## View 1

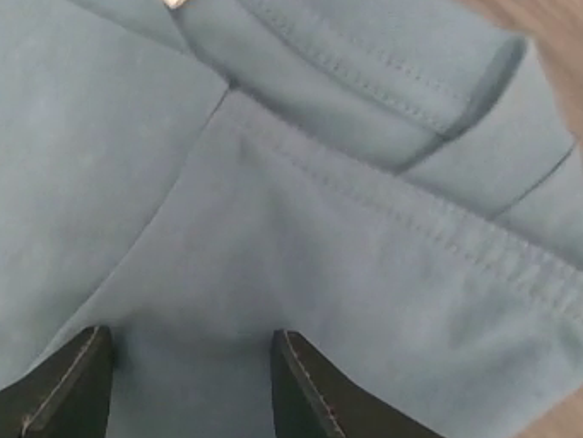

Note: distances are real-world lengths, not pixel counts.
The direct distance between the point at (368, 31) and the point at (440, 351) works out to 7.7 cm.
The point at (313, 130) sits 15.8 cm from the camera.
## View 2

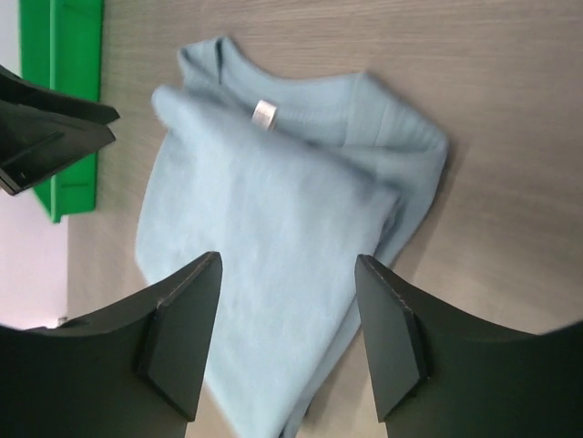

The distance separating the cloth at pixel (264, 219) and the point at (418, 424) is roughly 16.6 cm.
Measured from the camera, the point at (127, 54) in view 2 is 44.1 cm away.
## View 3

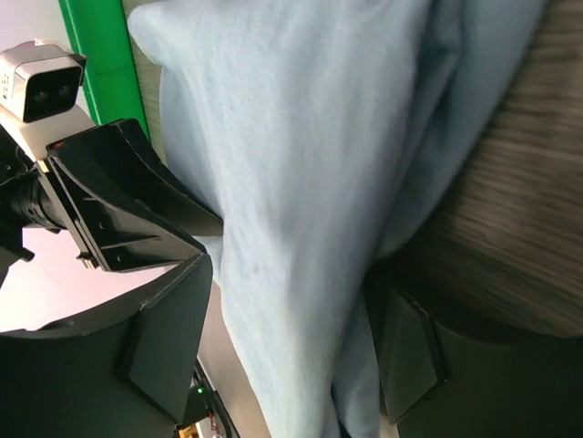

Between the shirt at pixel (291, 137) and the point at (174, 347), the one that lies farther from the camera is the shirt at pixel (291, 137).
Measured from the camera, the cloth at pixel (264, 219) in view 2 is 23.3 cm away.
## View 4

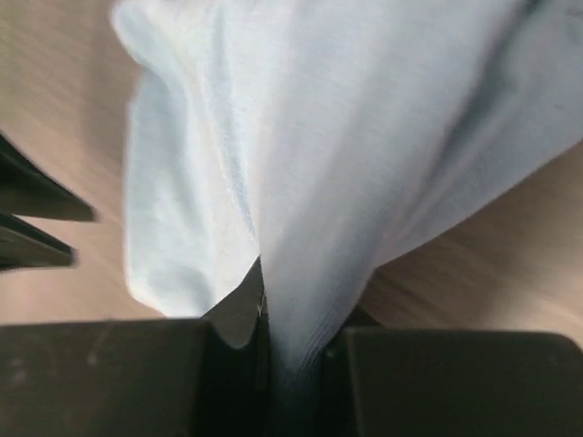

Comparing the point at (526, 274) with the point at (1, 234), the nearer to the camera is the point at (526, 274).
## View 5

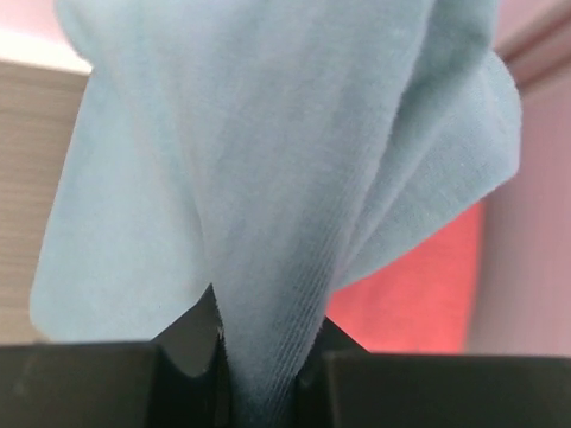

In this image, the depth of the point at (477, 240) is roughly 32.5 cm.
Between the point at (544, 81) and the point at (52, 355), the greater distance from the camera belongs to the point at (544, 81).
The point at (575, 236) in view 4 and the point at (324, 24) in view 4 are 14.5 cm apart.
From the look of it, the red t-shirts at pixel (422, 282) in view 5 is 31.3 cm from the camera.
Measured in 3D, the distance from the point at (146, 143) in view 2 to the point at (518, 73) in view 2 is 38.1 cm.
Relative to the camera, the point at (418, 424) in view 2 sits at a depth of 8.0 cm.
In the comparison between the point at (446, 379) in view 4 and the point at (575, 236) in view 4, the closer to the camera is the point at (446, 379) in view 4.
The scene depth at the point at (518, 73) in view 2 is 15.3 cm.
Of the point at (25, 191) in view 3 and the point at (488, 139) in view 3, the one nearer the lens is the point at (488, 139) in view 3.
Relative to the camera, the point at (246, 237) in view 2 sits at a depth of 24.9 cm.
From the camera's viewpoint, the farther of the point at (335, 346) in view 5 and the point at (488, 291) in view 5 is the point at (488, 291) in view 5.
